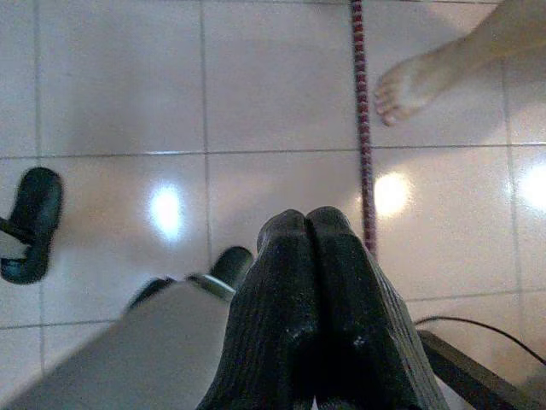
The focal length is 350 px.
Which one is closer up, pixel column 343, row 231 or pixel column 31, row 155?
pixel column 343, row 231

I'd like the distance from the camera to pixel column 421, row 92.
65.5 cm

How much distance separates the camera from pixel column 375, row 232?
67.5 cm

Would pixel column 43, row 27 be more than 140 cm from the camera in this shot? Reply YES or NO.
NO

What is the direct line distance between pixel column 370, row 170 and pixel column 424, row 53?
27.3 cm

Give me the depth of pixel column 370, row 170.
67.7 cm

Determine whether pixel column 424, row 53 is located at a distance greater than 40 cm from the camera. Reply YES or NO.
YES

